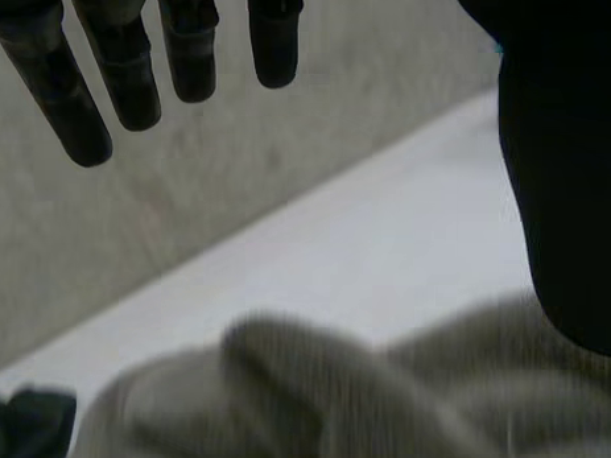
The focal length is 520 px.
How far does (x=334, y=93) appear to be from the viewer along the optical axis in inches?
31.32

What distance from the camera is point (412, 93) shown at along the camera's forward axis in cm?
87.6

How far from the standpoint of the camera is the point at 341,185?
0.739 metres

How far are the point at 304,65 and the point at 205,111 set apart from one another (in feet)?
0.557

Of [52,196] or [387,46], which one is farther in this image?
[387,46]

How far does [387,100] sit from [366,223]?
0.375 metres

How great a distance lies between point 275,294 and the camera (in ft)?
1.492

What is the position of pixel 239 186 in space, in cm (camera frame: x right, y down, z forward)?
(-9.2, -5.8, 72.5)

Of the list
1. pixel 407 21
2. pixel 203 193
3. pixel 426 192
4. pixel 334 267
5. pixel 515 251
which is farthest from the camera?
pixel 407 21

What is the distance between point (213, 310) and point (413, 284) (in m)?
0.197

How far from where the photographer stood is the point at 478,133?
27.42 inches

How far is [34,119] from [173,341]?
32.5cm

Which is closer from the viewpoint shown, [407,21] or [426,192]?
[426,192]

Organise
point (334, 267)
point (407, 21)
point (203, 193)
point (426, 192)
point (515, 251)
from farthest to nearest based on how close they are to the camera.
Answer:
point (407, 21)
point (203, 193)
point (426, 192)
point (334, 267)
point (515, 251)

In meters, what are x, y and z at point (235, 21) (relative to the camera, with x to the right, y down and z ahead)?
(-0.093, -0.274, 0.706)

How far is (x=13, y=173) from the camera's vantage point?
578 millimetres

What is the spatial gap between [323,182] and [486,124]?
24.1 centimetres

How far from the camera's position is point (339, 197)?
67.9 centimetres

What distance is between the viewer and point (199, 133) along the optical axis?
0.690 metres

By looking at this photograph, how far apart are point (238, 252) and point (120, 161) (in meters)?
0.184

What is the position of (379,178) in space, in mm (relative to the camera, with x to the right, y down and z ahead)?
(95, -64, 684)

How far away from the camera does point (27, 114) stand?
58.2 cm

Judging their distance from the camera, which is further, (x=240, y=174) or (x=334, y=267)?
(x=240, y=174)
